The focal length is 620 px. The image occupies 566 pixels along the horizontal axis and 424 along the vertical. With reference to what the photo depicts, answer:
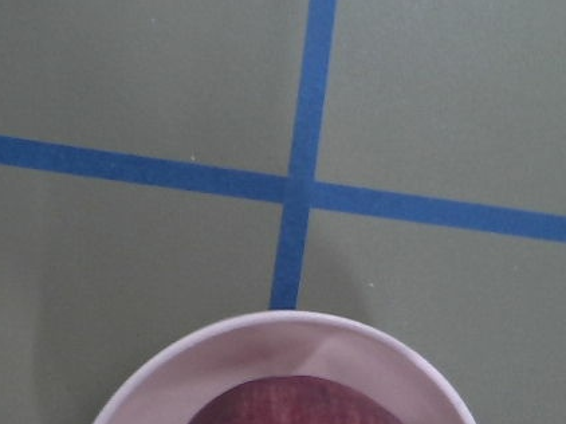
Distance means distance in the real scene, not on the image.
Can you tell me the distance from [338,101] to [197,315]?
0.09 metres

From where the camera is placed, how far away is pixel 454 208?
232mm

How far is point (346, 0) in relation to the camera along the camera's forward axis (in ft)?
0.73

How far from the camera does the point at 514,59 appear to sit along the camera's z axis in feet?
0.77

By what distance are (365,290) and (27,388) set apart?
12.4 cm

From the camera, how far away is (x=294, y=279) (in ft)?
0.74

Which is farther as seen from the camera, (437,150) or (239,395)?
(437,150)

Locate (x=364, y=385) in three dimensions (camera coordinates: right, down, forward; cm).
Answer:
(2.6, 5.7, 20.8)

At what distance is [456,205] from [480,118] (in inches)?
1.31

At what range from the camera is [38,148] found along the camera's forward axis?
21.0cm

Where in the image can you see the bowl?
(285,340)

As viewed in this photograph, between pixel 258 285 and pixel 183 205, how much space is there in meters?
0.04

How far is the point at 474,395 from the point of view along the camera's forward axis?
0.24 meters

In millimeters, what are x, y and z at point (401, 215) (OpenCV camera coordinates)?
(43, 1, 229)

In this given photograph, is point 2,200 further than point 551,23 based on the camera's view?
No

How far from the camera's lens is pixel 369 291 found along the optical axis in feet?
0.75

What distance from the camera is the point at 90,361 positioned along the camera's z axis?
216 millimetres
